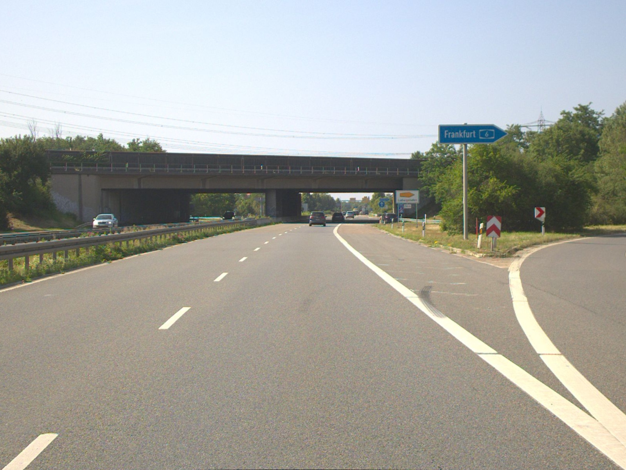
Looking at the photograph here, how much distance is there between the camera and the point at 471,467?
809 cm

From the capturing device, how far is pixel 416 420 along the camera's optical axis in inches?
386

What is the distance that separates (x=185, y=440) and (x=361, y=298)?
1423 cm

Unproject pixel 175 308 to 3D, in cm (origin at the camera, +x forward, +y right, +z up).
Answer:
(2052, -211, -112)

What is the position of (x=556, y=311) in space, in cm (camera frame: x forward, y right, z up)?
(2023, 366, -115)

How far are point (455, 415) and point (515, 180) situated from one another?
65.3 m

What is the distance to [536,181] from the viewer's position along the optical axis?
75930mm

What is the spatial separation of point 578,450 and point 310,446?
174 centimetres

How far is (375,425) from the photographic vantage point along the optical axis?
9.58 metres

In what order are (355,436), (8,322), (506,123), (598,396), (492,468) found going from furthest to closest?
(506,123) → (8,322) → (598,396) → (355,436) → (492,468)

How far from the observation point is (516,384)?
11.7 meters

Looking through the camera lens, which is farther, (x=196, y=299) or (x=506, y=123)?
(x=506, y=123)

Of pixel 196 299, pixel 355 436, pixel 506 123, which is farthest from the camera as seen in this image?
pixel 506 123

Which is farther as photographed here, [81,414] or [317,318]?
[317,318]

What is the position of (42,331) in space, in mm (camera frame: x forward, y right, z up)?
(16565, -3350, -1188)

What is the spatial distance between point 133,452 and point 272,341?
7.06m

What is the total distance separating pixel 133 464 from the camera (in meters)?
8.11

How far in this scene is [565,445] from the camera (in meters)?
8.85

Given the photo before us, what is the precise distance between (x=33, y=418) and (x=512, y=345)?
7.07 meters

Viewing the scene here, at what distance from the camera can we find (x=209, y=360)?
13.6m

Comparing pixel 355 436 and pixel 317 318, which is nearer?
pixel 355 436

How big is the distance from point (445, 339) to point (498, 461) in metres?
7.62

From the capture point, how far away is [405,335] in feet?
54.1
